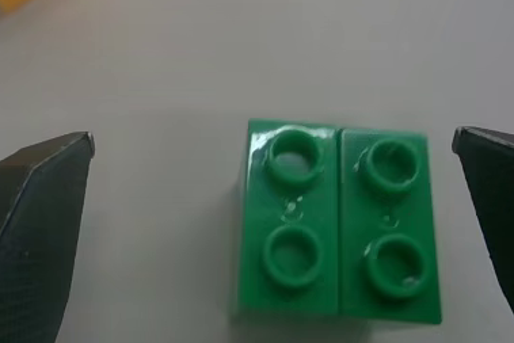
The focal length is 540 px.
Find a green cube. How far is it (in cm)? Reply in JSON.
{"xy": [388, 270], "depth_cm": 8.7}
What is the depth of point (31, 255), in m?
0.07
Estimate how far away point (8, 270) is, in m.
0.06
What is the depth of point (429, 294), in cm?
8.6
